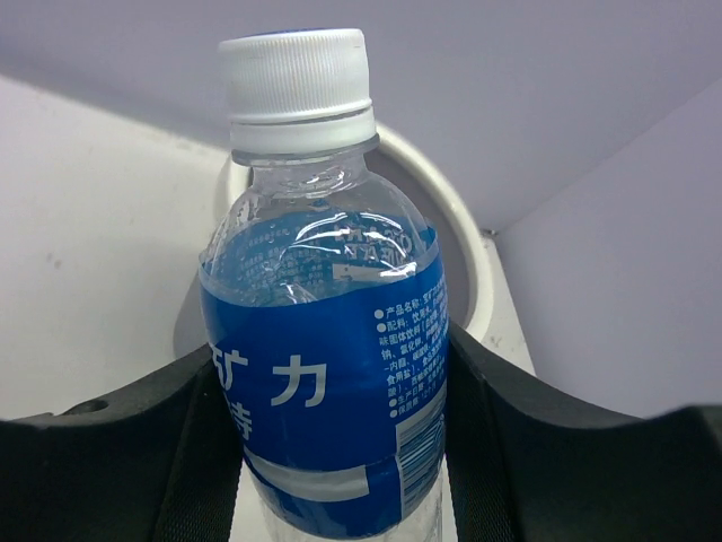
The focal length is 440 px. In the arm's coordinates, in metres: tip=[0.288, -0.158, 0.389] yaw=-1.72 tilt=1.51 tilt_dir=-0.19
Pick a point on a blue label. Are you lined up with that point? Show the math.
Blue label: pixel (334, 381)
Spot straight below the gripper: (131, 512)
Offset right in the picture ≈ -0.029 m, after correcting for the viewing angle (in raw pixels, the point is right of the landing spot)
Offset up in the picture ≈ -0.036 m, after correcting for the viewing angle (in raw pixels, the point is above the landing spot)
Picture right, in the arm's axes = (cos(yaw), sin(yaw)) = (cos(-1.72), sin(-1.72)) = (-0.149, -0.989)
Picture up, in the arm's axes = (-sin(yaw), cos(yaw)) = (0.989, -0.149)
Move = offset right × picture right + offset up × picture up = -0.029 × (-0.149, -0.989) + (-0.036) × (0.989, -0.149) = (-0.031, 0.034) m
Target = tip + move = (0.288, -0.158) + (-0.031, 0.034) = (0.257, -0.124) m
Distance to move = √((-0.031)² + 0.034²) = 0.046 m
Lined up (within 0.02 m)? 0.046 ≥ 0.02, so no
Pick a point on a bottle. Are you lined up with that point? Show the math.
Bottle: pixel (322, 271)
Spot straight below the gripper: (131, 512)
Offset right in the picture ≈ -0.037 m, after correcting for the viewing angle (in raw pixels, the point is right of the landing spot)
Offset up in the picture ≈ -0.020 m, after correcting for the viewing angle (in raw pixels, the point is above the landing spot)
Picture right, in the arm's axes = (cos(yaw), sin(yaw)) = (cos(-1.72), sin(-1.72)) = (-0.149, -0.989)
Picture up, in the arm's axes = (-sin(yaw), cos(yaw)) = (0.989, -0.149)
Move = offset right × picture right + offset up × picture up = -0.037 × (-0.149, -0.989) + (-0.020) × (0.989, -0.149) = (-0.014, 0.040) m
Target = tip + move = (0.288, -0.158) + (-0.014, 0.040) = (0.274, -0.118) m
Distance to move = √((-0.014)² + 0.040²) = 0.042 m
Lined up (within 0.02 m)? 0.042 ≥ 0.02, so no
